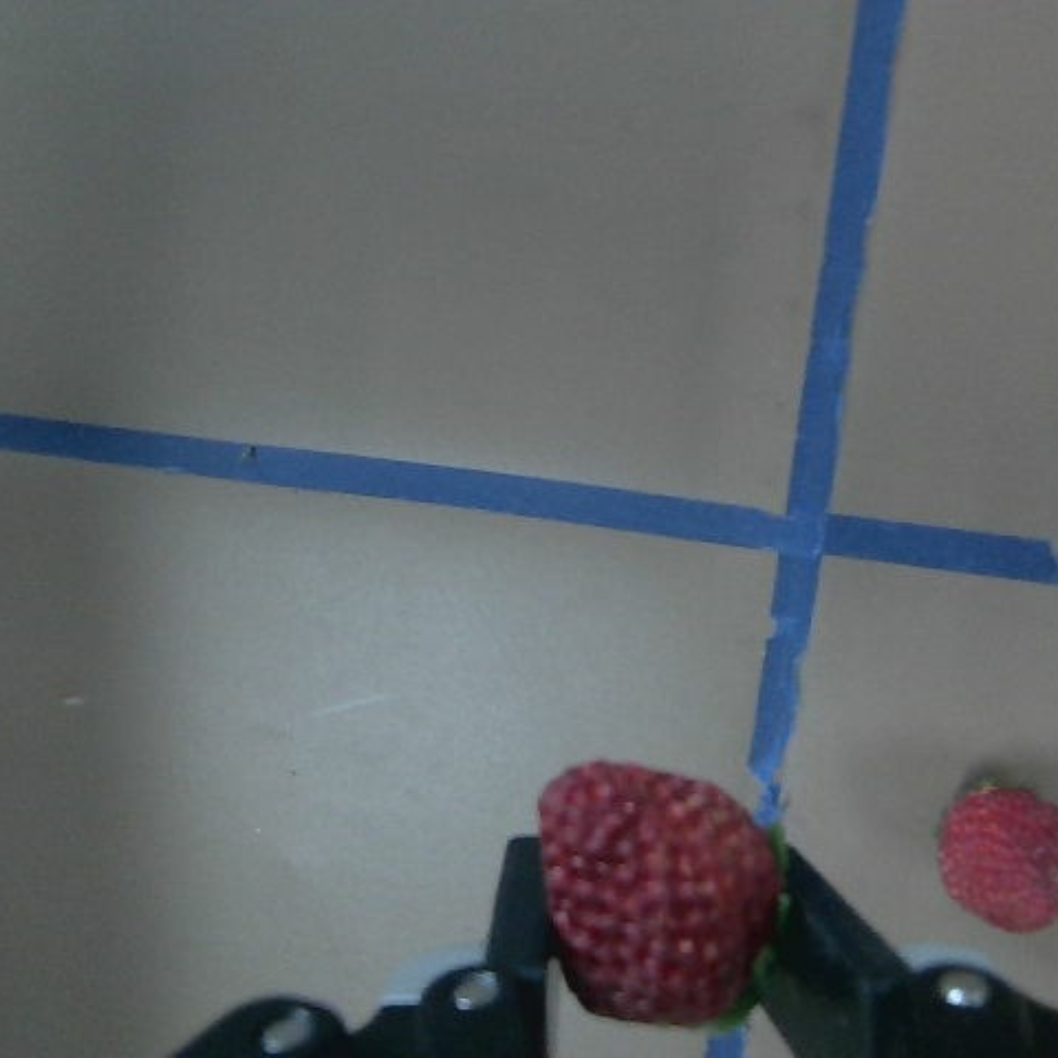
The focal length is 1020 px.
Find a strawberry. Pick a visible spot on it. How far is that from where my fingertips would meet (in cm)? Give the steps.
Where the fingertips would meet: at (658, 901), depth ≈ 16.0 cm
Strawberry: at (662, 880), depth ≈ 13.1 cm
Ahead = object depth − fingertip depth = 13.1 − 16.0 = -2.9 cm
Right of the fingertips ≈ -0.2 cm
Down from the fingertips ≈ -1.3 cm
Distance = √(ahead² + right² + down²) = √((-2.9)² + (-0.2)² + (-1.3)²) = 3.2 cm
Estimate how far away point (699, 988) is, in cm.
13.0
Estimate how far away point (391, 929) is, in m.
0.277
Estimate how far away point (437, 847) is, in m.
0.269
